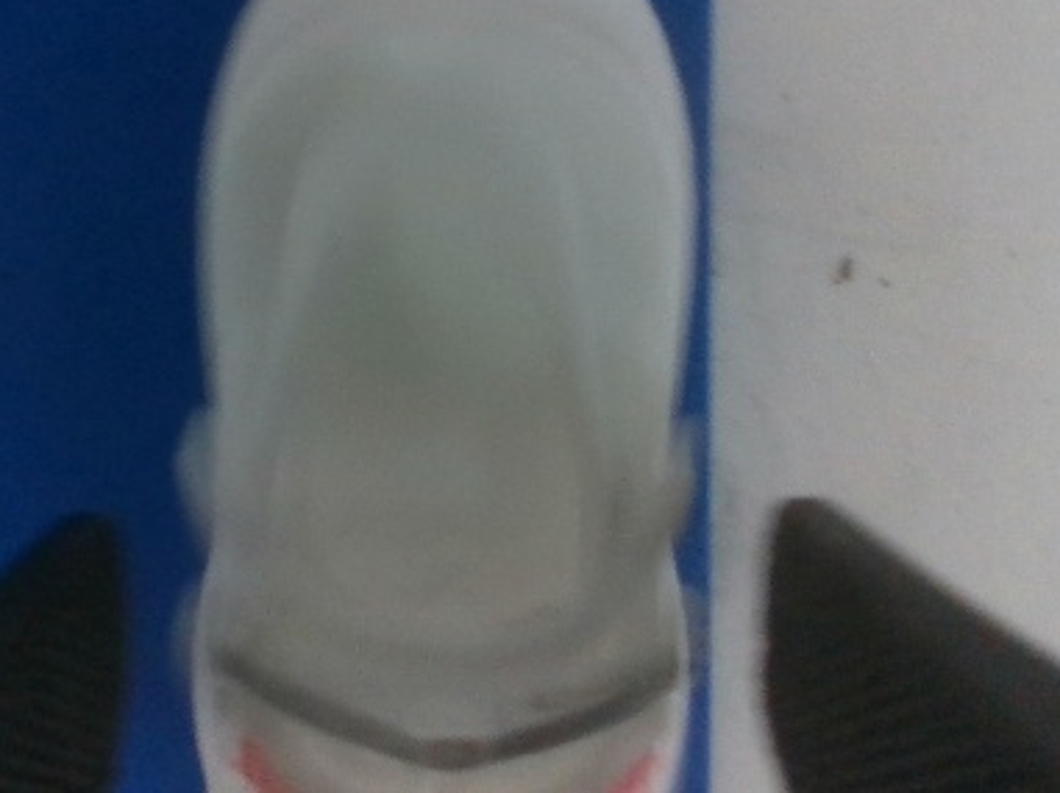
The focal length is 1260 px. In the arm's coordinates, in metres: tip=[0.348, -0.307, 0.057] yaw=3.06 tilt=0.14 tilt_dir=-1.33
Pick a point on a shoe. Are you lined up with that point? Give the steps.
Shoe: at (438, 457)
Spot straight below the gripper: (452, 517)
Error right in the image ≈ -0.002 m
Error up in the image ≈ 0.007 m
Image right, in the arm's axes = (cos(yaw), sin(yaw)) = (cos(3.06), sin(3.06)) = (-0.997, 0.082)
Image up, in the arm's axes = (-sin(yaw), cos(yaw)) = (-0.082, -0.997)
Move = error right × image right + error up × image up = -0.002 × (-0.997, 0.082) + 0.007 × (-0.082, -0.997) = (0.001, -0.007) m
Target = tip + move = (0.348, -0.307) + (0.001, -0.007) = (0.349, -0.314) m
Distance to move = √(0.001² + (-0.007)²) = 0.007 m
Lined up (within 0.02 m)? 0.007 < 0.02, so yes
